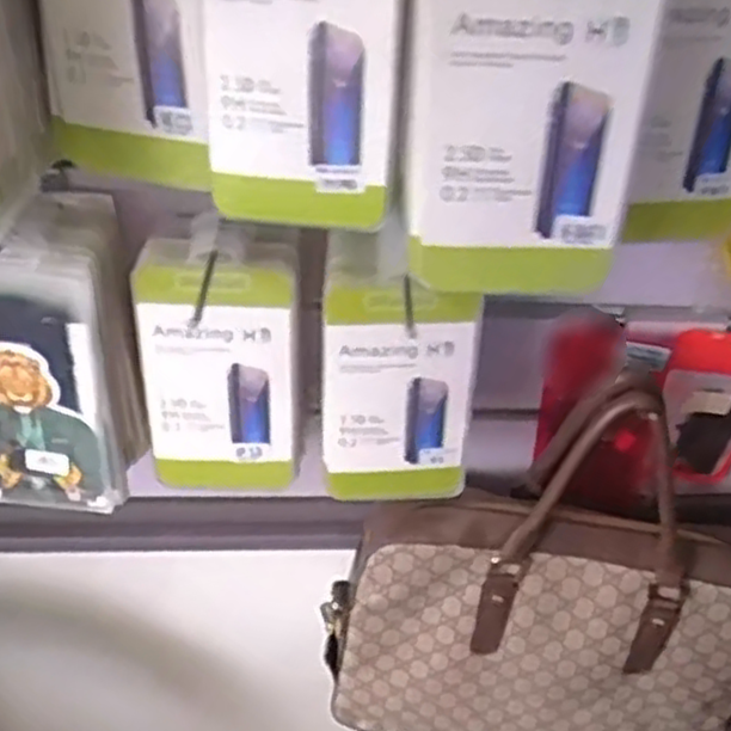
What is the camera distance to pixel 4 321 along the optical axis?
19.62 inches

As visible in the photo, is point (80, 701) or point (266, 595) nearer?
point (266, 595)

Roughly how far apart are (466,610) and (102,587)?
337 millimetres

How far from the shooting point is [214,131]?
423 millimetres

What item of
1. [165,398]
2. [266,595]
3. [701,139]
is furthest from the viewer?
[266,595]

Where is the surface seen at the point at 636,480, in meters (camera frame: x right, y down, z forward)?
(0.222, 0.095, 0.685)

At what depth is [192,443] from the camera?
55.9 cm

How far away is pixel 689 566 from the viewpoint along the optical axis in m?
0.628

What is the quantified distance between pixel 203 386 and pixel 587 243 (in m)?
0.263

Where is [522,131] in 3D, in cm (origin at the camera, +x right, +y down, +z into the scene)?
(6.6, -9.8, 34.8)

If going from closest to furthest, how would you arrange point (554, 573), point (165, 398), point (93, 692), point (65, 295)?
point (65, 295) → point (165, 398) → point (554, 573) → point (93, 692)

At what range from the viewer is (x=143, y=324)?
0.509 metres

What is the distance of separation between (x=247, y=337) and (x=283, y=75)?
16.7 cm

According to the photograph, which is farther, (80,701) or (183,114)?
(80,701)

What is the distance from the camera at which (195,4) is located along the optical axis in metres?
0.391

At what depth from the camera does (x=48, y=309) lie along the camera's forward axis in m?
0.493

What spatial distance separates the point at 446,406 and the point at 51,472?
250mm

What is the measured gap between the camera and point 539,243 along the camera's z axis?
38.1cm

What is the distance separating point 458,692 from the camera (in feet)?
2.372

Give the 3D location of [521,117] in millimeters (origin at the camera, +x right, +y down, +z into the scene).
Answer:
(65, -103, 345)

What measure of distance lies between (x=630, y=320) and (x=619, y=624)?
240 mm

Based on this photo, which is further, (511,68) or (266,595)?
(266,595)

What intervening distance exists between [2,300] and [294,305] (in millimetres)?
160
